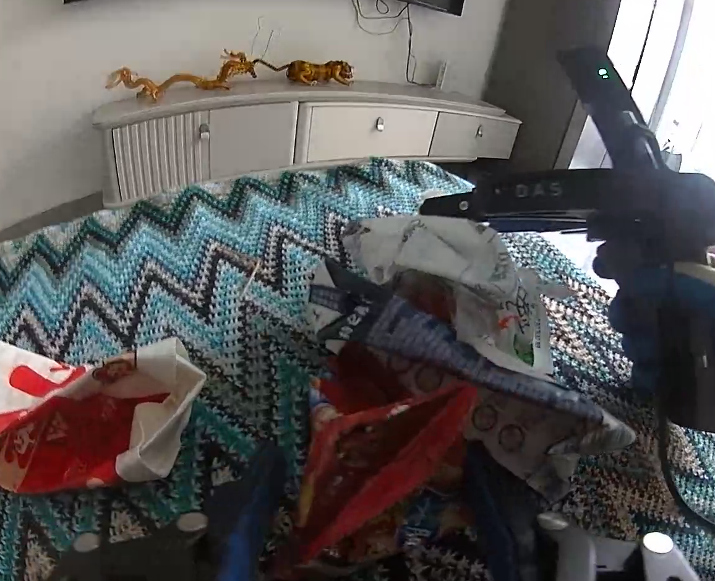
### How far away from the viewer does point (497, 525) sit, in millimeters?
From the lens, point (497, 525) is about 67 mm away.

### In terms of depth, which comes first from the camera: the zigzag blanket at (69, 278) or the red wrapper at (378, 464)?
In this photo, of the zigzag blanket at (69, 278) and the red wrapper at (378, 464), the one closer to the camera is the red wrapper.

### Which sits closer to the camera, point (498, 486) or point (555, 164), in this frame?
The nearer to the camera, of point (498, 486) and point (555, 164), is point (498, 486).

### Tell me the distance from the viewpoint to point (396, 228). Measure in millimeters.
Point (396, 228) is at a depth of 153 mm.

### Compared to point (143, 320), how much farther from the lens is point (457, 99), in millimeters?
The depth of point (457, 99) exceeds that of point (143, 320) by 1385 mm.

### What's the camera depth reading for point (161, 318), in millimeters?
Judging by eye, point (161, 318) is 174 mm from the camera.

